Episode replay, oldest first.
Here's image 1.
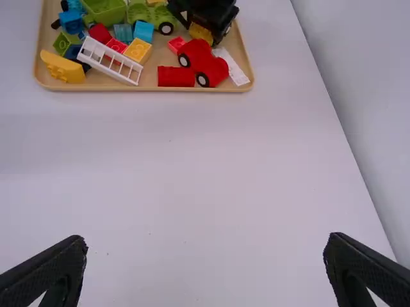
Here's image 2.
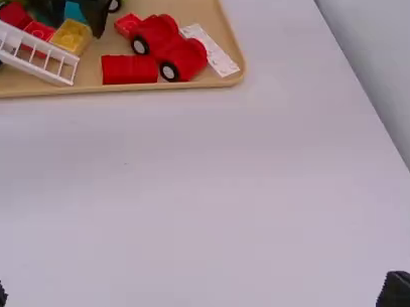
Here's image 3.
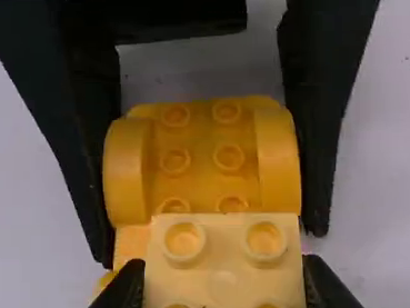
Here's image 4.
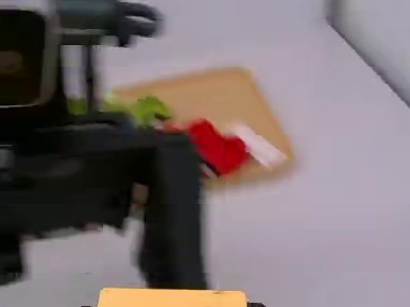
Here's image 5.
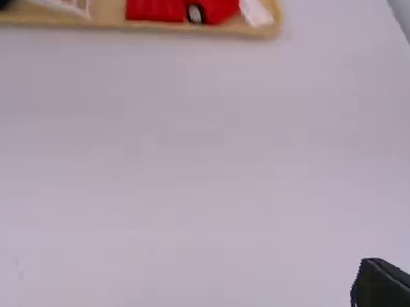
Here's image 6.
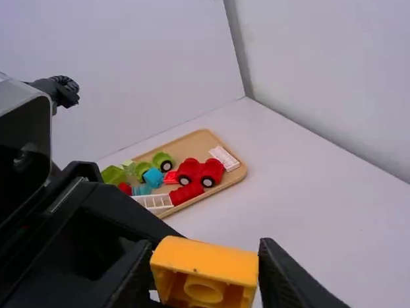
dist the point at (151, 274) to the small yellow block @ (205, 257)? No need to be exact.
1 in.
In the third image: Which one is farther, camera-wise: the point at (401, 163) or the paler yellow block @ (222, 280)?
The point at (401, 163).
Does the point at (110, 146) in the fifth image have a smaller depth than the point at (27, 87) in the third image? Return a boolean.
False
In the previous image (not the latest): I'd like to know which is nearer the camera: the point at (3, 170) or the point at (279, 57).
The point at (3, 170).
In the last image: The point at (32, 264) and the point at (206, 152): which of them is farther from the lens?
The point at (206, 152).
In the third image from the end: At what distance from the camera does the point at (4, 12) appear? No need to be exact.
3 in.
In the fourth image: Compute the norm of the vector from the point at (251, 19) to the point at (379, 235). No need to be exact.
20 in.
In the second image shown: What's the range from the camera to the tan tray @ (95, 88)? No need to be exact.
17 in.
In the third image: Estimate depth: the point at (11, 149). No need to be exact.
7 in.
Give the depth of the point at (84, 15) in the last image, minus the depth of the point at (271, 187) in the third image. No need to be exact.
20 in.
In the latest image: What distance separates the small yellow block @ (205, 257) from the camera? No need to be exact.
3 in.
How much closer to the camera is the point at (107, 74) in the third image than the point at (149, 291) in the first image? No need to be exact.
6 in.
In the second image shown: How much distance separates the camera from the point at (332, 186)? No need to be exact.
18 in.
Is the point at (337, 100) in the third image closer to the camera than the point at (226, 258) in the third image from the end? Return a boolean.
True
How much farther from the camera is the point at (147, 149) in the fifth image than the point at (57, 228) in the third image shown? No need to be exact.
9 in.
